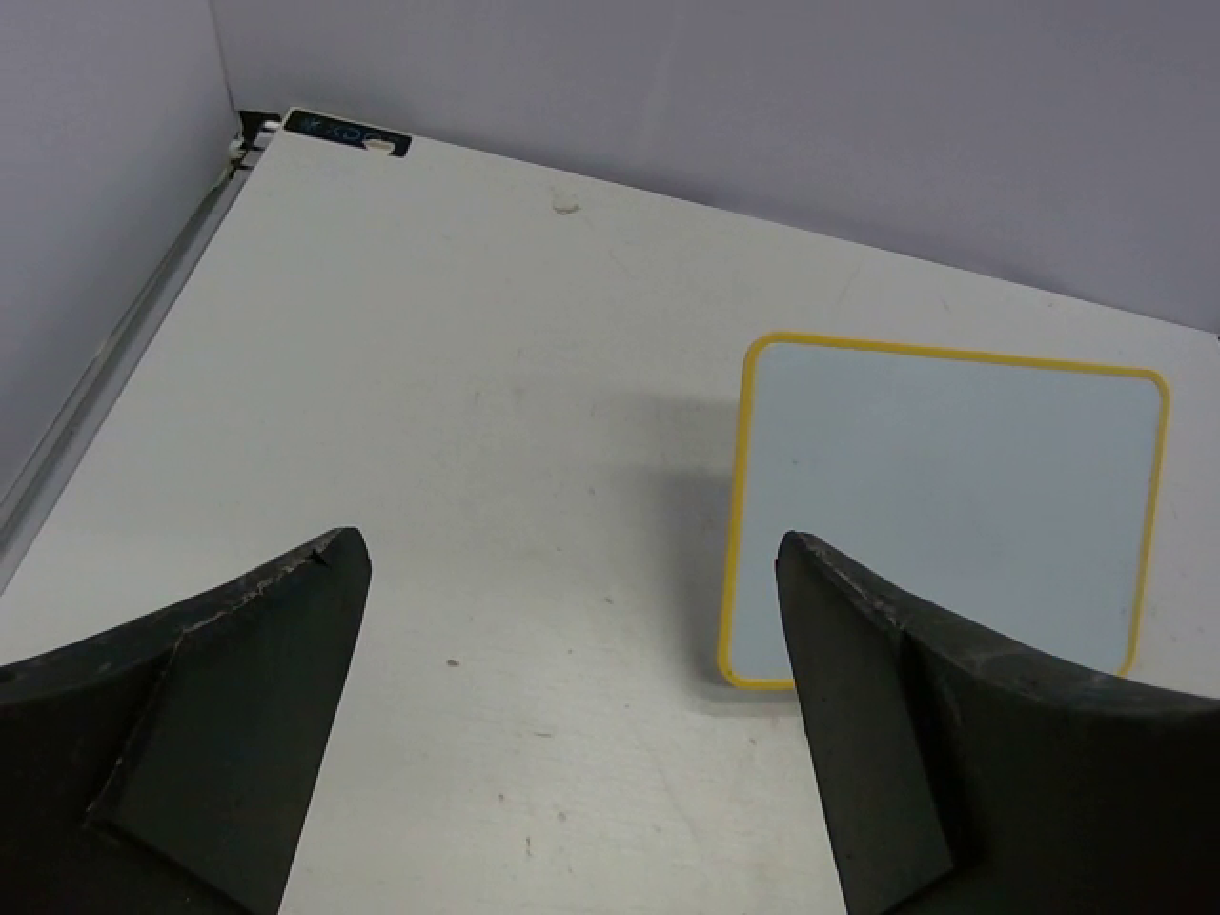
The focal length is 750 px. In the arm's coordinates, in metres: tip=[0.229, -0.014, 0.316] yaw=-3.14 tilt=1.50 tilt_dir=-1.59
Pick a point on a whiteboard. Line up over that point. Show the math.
Whiteboard: pixel (988, 481)
Going straight down, the gripper lands at: (455, 824)
Offset right in the image ≈ 0.300 m
Offset up in the image ≈ 0.190 m
Image right, in the arm's axes = (cos(yaw), sin(yaw)) = (cos(-3.14), sin(-3.14)) = (-1.000, -0.002)
Image up, in the arm's axes = (-sin(yaw), cos(yaw)) = (0.002, -1.000)
Move = offset right × image right + offset up × image up = 0.300 × (-1.000, -0.002) + 0.190 × (0.002, -1.000) = (-0.300, -0.191) m
Target = tip + move = (0.229, -0.014) + (-0.300, -0.191) = (-0.071, -0.205) m
Distance to move = √((-0.300)² + (-0.191)²) = 0.356 m
Lined up before the move (within 0.02 m)? 0.356 ≥ 0.02, so no
